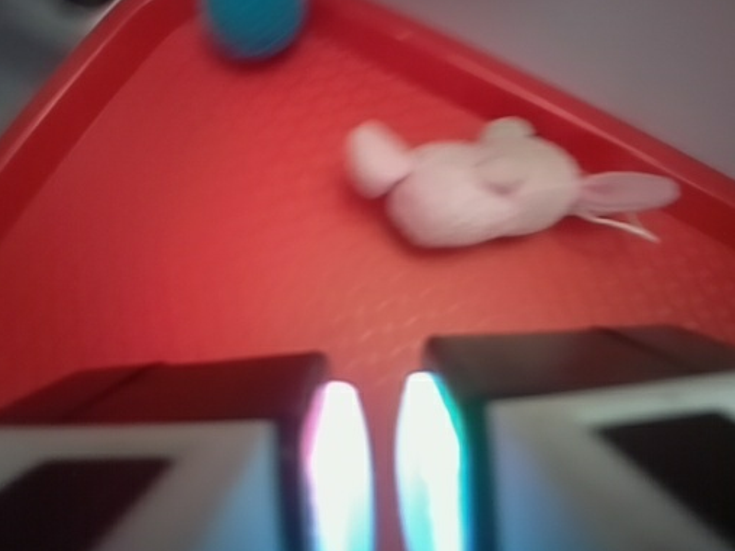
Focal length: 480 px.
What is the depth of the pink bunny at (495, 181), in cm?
17.4
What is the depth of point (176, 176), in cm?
18.3
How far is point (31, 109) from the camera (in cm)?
17.5
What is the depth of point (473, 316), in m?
0.176
